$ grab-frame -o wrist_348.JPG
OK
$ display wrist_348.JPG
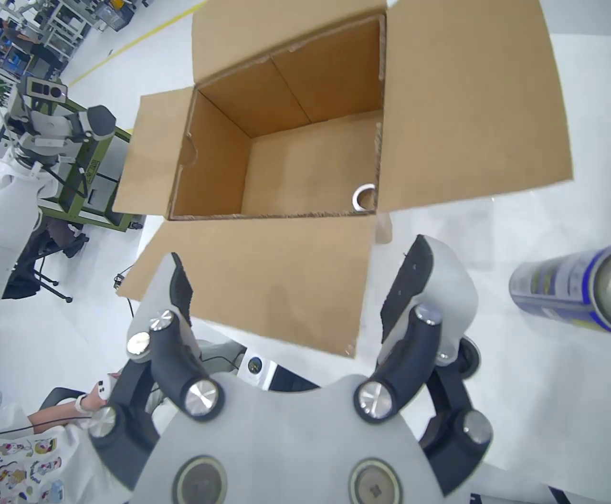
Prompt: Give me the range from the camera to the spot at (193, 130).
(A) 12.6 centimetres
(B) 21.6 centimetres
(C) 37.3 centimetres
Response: (C)

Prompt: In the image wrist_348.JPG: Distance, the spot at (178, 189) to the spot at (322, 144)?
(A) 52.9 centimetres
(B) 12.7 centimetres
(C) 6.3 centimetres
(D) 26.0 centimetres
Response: (D)

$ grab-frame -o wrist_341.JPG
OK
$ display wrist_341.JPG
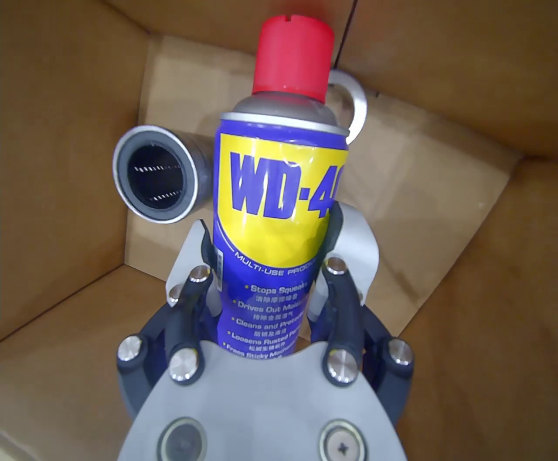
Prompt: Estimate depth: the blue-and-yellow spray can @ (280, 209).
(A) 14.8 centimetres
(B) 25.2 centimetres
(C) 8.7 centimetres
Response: (C)

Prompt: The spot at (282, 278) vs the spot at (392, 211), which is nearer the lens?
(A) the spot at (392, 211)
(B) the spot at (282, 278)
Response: (B)

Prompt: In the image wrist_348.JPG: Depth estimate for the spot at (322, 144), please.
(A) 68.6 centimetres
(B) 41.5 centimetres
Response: (B)

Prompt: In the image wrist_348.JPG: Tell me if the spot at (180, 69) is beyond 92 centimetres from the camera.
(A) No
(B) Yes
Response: (B)

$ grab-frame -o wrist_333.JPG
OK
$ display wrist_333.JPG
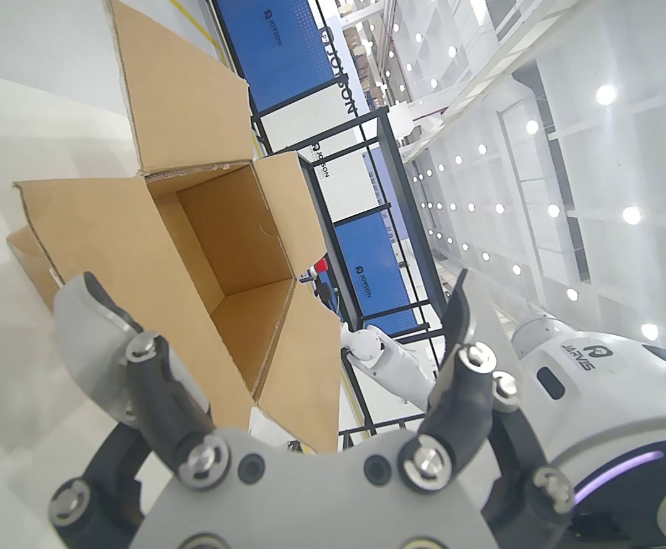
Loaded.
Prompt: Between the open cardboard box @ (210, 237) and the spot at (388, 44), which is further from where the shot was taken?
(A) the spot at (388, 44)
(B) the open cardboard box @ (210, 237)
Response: (A)

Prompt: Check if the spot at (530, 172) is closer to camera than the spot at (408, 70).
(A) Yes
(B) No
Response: (A)

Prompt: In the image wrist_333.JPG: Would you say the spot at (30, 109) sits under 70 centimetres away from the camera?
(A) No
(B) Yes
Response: (B)

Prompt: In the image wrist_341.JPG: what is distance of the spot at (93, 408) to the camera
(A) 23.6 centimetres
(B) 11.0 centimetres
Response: (B)

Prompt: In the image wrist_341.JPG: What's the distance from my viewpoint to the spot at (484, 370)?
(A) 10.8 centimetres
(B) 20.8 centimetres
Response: (A)

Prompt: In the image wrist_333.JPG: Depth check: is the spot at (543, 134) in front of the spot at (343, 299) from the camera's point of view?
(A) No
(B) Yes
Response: (A)

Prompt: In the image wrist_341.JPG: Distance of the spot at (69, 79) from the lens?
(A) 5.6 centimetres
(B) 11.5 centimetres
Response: (B)

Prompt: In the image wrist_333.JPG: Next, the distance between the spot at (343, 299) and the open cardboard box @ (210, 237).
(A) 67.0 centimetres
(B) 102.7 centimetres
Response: (A)

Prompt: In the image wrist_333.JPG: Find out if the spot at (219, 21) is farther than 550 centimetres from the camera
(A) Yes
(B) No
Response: (B)

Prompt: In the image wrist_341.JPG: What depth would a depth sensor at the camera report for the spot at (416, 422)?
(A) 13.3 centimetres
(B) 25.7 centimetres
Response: (A)

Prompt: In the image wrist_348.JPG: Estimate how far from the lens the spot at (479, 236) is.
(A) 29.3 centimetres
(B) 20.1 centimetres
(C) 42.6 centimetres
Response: (A)

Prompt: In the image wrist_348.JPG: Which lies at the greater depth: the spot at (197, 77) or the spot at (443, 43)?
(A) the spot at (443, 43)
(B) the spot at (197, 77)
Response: (B)

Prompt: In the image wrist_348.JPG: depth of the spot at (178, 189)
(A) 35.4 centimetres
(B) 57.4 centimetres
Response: (A)

